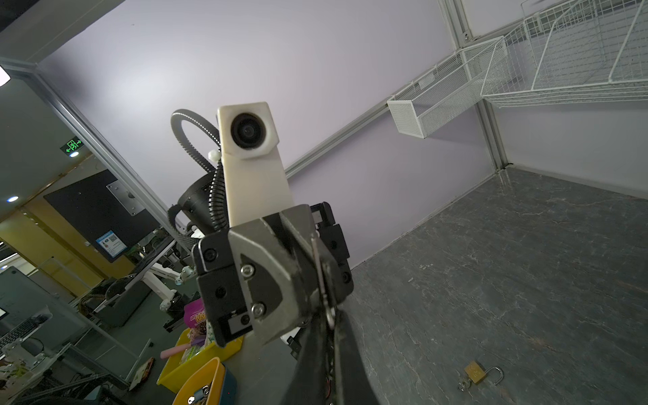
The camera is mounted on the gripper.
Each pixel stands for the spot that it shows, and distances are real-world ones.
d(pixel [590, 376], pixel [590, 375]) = 0.2 centimeters
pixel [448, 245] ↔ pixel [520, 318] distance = 23.6 centimeters
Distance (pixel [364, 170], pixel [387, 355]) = 47.9 centimeters
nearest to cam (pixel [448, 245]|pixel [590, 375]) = Pixel [590, 375]
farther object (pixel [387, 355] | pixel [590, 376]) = Pixel [387, 355]
